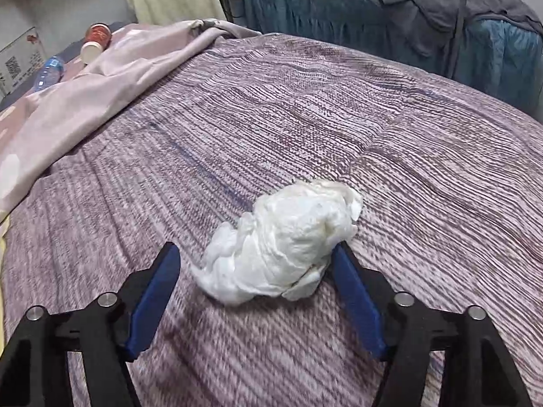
- how wide is the white tissue, more than 9 cm?
- no
- Can you tell how far the white tissue is from the camera? Tell me briefly.
- 11.2 cm or so.
